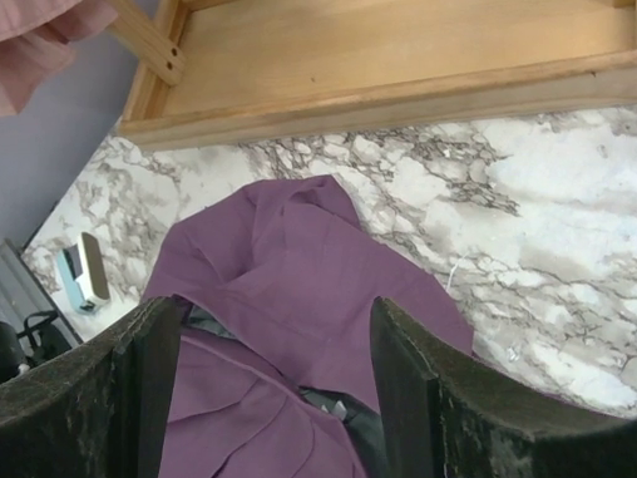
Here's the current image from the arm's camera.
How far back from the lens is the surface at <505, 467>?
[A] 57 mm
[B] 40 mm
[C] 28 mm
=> [A]
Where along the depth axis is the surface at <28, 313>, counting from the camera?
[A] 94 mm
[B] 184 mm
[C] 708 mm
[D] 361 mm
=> [C]
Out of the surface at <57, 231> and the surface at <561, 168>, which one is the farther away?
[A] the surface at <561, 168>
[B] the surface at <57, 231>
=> [B]
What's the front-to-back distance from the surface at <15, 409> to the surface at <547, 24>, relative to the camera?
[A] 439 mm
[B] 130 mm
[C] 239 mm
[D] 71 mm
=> [A]
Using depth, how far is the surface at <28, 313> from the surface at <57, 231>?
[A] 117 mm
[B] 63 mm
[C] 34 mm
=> [A]
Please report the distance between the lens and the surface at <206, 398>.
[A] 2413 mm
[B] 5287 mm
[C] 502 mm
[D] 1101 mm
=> [C]
